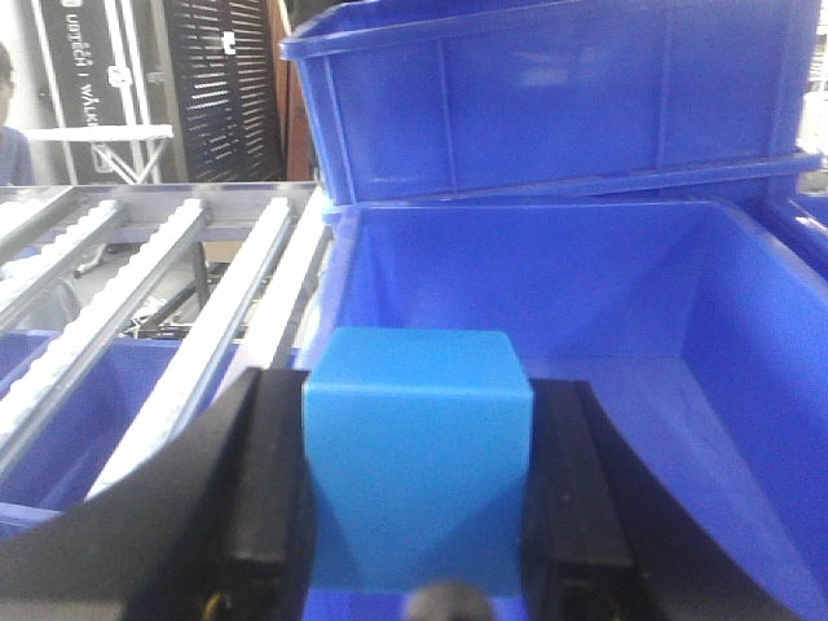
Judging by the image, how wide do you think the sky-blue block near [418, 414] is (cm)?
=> 3.4cm
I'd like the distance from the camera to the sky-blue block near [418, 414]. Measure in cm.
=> 9.7cm
